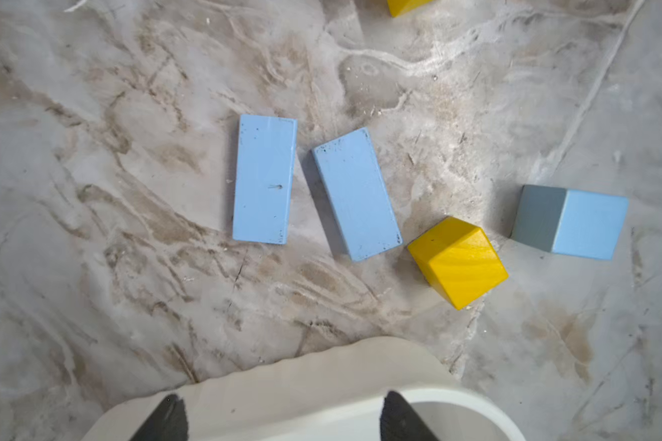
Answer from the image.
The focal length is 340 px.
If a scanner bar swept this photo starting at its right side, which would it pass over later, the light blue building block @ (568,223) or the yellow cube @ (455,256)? the yellow cube
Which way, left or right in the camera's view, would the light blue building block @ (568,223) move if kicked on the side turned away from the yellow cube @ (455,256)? left
